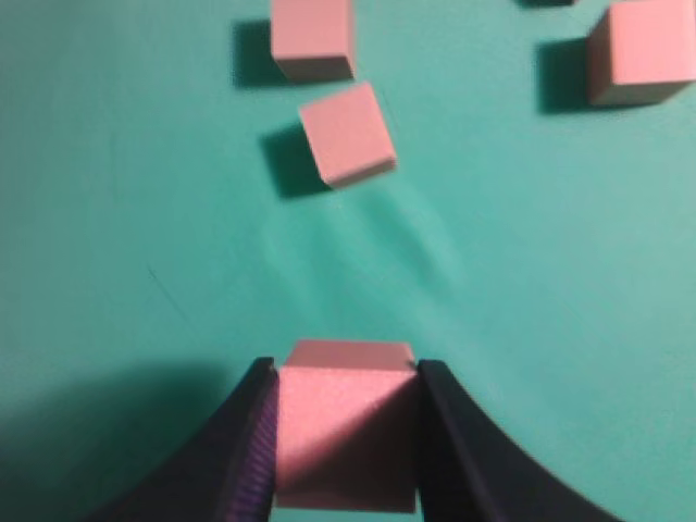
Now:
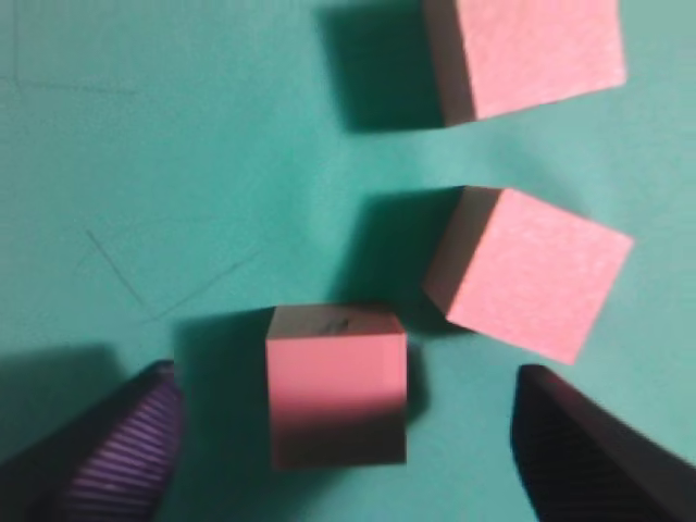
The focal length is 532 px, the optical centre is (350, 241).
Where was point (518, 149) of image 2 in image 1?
[378, 199]
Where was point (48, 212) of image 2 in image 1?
[123, 262]
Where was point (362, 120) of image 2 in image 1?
[286, 192]
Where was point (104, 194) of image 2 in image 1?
[151, 249]
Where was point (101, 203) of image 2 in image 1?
[150, 255]
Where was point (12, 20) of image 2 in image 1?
[105, 165]
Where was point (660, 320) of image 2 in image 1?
[491, 296]
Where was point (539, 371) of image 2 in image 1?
on the gripper
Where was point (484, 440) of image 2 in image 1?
hidden
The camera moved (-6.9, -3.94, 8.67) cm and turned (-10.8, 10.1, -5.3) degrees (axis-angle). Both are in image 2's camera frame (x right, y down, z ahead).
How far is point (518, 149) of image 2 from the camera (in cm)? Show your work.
In image 1: (378, 199)
Lens distortion: small
Corrected for the turn = (378, 199) rotated by (10.8, -10.1, 5.3) degrees = (292, 93)
Disparity in x = 292 - 518 = -226 px
Pixels from centre = 292 - 350 = -58 px
Depth = (focal length * move right - pixels from centre * move ahead) / disparity = (532 * (-6.9) - (-58) * 8.67) / (-226) = (-3670.8 - (-502.86)) / (-226) = -3167.94 / (-226) = 14.0 cm
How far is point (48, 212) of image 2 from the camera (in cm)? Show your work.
In image 1: (123, 262)
Lens distortion: small
Corrected for the turn = (123, 262) rotated by (10.8, -10.1, 5.3) degrees = (1, 130)
Disparity in y = 130 - 212 = -82 px
Pixels from centre = 130 - 241 = -111 px
Depth = (focal length * move down - pixels from centre * move ahead) / disparity = (532 * (-3.94) - (-111) * 8.67) / (-82) = (-2096.08 - (-962.37)) / (-82) = -1133.71 / (-82) = 13.8 cm
